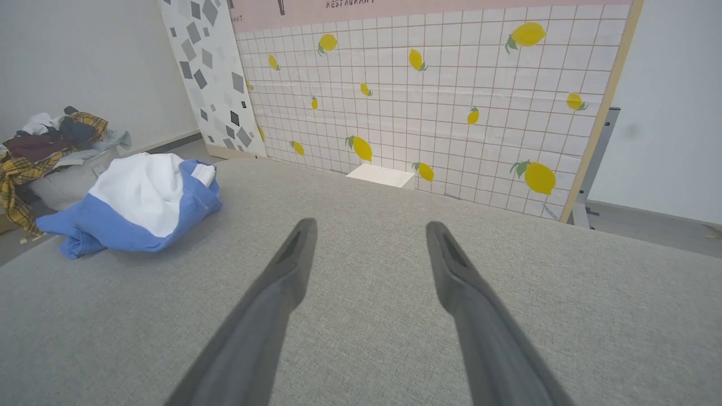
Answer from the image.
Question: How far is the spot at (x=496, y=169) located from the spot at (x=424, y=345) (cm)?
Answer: Looks like 75.4 centimeters.

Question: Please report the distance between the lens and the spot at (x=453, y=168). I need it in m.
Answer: Approximately 0.917 meters.

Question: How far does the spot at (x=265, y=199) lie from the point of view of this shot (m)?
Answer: It's 0.442 meters away.

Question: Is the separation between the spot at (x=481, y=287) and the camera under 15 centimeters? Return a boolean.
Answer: True

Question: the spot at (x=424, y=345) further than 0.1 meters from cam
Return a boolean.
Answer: True

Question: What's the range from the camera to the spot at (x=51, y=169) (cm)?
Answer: Depth: 111.9 centimeters.

